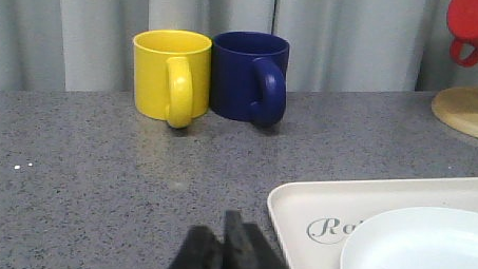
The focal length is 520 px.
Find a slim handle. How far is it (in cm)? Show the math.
Position in the image: (266, 111)
Endpoints: (268, 59), (268, 126)
Span in the image = 126 - 59 = 67 px
Physical span ≈ 7.1 cm
Distance = focal length · physical span / span in the image = 520 · 7.1 / 67 = 55.1 cm
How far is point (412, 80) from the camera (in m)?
0.690
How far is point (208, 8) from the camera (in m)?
0.645
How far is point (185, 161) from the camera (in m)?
0.503
